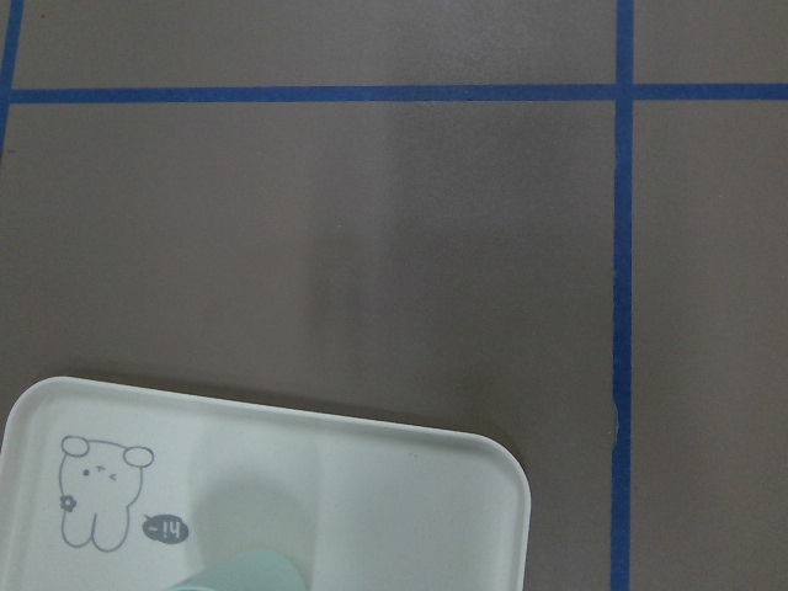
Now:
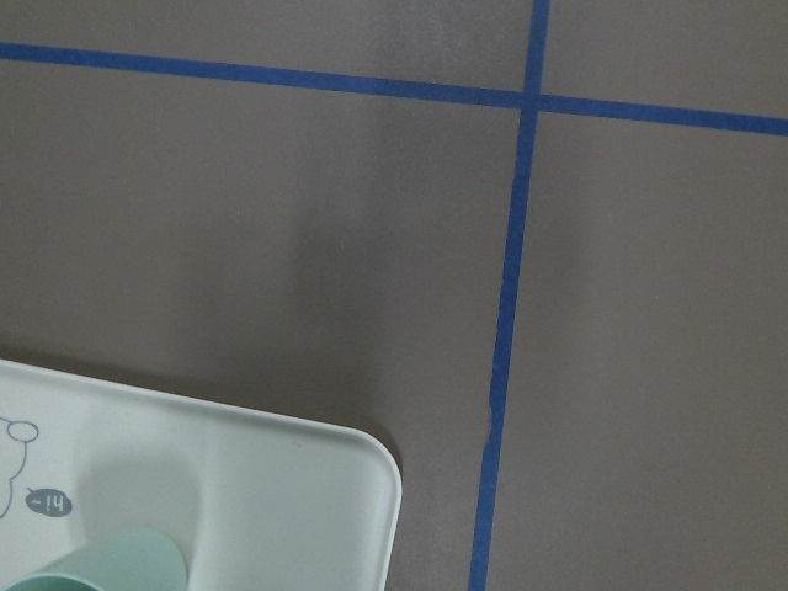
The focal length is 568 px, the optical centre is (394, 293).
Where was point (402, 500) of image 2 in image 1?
[531, 508]
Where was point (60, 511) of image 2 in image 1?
[177, 538]
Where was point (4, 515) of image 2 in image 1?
[121, 544]
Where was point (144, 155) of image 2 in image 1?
[246, 179]
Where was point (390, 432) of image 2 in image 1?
[511, 438]
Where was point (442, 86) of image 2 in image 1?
[533, 87]
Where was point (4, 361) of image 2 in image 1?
[121, 385]
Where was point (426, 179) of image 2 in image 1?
[525, 177]
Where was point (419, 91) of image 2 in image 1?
[510, 93]
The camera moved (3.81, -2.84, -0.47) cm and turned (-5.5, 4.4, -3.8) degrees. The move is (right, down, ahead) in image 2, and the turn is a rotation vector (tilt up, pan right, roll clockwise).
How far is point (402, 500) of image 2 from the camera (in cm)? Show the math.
In image 1: (531, 508)
Lens distortion: small
With the camera's turn undone = (531, 508) rotated by (5.5, -4.4, 3.8) degrees = (470, 452)
Parallax in x = 470 - 402 = 68 px
Pixels from centre = 470 - 394 = 76 px
Depth = (focal length * move right - pixels from centre * move ahead) / parallax = (568 * 3.81 - 76 * (-0.47)) / 68 = (2164.08 - (-35.72)) / 68 = 2199.8 / 68 = 32.4 cm
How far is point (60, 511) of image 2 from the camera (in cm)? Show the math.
In image 1: (177, 538)
Lens distortion: small
With the camera's turn undone = (177, 538) rotated by (5.5, -4.4, 3.8) degrees = (120, 467)
Parallax in x = 120 - 60 = 60 px
Pixels from centre = 120 - 394 = -274 px
Depth = (focal length * move right - pixels from centre * move ahead) / parallax = (568 * 3.81 - (-274) * (-0.47)) / 60 = (2164.08 - 128.78) / 60 = 2035.3 / 60 = 33.9 cm
